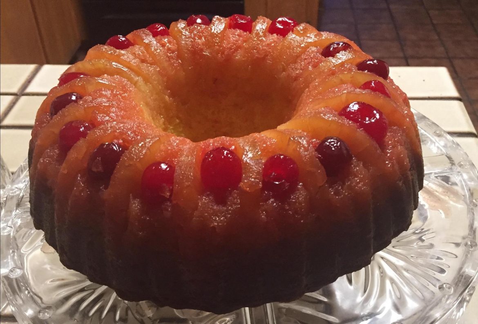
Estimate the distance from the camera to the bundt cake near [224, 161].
0.408 meters
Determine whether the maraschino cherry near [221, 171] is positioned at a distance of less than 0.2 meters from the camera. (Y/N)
N
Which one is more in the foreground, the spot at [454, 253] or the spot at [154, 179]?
the spot at [154, 179]
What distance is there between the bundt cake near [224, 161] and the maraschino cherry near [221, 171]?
0.006 meters
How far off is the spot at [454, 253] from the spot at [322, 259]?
0.105 meters
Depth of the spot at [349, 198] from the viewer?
0.420 meters
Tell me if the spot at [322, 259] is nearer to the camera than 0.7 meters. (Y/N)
Y
